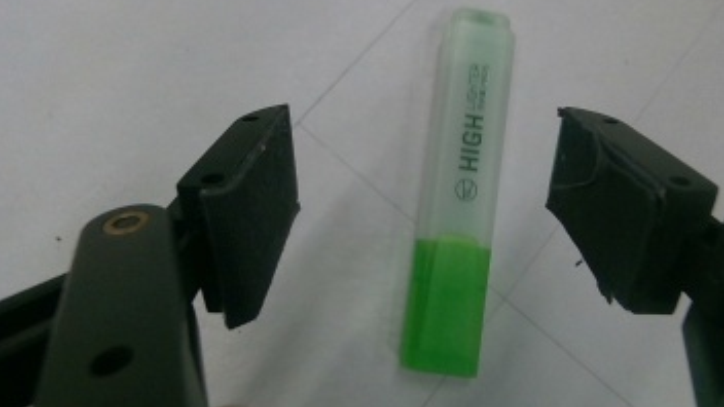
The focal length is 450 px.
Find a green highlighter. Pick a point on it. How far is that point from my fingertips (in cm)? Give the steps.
Where the fingertips would meet: pixel (414, 161), depth: about 10.8 cm
Green highlighter: pixel (463, 204), depth: about 14.3 cm
Ahead = object depth - fingertip depth = 14.3 - 10.8 = 3.5 cm
Right of the fingertips: about 1.7 cm
Down from the fingertips: about 1.2 cm
Straight-line distance = sqrt(ahead^2 + right^2 + down^2) = sqrt(3.5^2 + 1.7^2 + 1.2^2) = 4.1 cm
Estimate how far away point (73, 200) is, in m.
0.147
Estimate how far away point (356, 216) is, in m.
0.153
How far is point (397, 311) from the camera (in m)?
0.148
